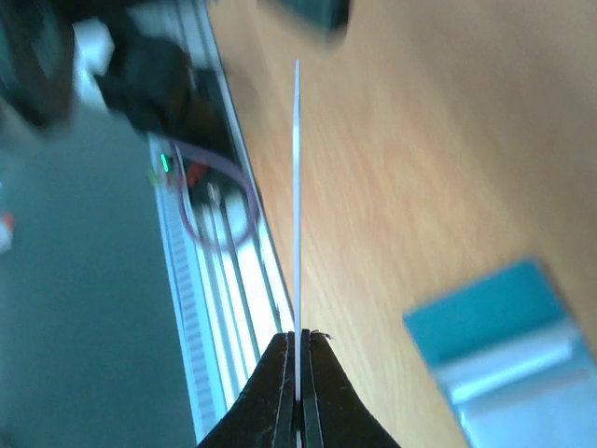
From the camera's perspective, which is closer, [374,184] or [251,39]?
[374,184]

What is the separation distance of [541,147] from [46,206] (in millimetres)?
644

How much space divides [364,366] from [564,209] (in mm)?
205

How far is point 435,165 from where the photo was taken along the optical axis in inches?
13.27

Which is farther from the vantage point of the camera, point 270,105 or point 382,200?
point 270,105

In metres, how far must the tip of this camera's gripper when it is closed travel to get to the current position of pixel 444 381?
0.203

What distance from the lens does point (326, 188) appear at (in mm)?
376

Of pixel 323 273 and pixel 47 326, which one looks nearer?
pixel 323 273

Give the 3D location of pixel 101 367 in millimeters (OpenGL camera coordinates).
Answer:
(-228, -171, -425)

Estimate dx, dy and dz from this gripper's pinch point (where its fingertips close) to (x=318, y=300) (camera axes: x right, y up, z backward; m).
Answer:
(0.021, -0.040, -0.251)

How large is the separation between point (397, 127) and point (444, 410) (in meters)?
0.253

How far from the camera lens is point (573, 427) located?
9.14 inches

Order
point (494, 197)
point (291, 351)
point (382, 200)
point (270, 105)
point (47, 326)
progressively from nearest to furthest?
point (291, 351)
point (494, 197)
point (382, 200)
point (270, 105)
point (47, 326)

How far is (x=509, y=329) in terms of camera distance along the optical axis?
25.5cm

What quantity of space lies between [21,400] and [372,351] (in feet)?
1.489

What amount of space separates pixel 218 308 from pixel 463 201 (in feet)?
0.855

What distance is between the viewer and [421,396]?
0.948 ft

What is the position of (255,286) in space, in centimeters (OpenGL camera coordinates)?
(-4.2, -6.7, -37.8)

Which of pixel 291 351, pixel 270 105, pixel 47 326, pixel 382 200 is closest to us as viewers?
pixel 291 351

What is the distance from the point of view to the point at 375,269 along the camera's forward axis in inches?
13.08

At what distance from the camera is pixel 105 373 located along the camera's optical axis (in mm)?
420

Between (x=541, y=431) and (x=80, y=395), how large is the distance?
45.9cm

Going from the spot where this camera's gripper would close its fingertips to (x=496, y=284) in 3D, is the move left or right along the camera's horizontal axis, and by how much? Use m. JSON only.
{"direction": "right", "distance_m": 0.146}

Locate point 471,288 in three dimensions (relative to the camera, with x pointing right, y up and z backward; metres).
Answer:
(0.131, -0.050, -0.271)

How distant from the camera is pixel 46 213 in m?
0.554

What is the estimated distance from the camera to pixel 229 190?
420 millimetres

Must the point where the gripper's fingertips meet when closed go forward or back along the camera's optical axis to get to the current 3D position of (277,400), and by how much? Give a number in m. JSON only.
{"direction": "back", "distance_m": 0.034}
